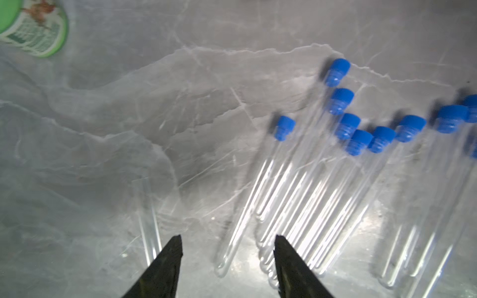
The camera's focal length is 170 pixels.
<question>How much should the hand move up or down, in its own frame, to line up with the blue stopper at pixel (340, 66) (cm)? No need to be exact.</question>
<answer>8 centimeters up</answer>
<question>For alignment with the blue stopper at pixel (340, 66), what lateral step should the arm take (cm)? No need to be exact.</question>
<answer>10 centimeters to the right</answer>
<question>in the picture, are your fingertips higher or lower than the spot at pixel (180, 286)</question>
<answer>higher</answer>
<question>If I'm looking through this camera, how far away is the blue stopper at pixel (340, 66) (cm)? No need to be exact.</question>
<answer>15 centimeters</answer>
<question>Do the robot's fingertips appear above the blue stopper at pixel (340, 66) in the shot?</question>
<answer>no</answer>
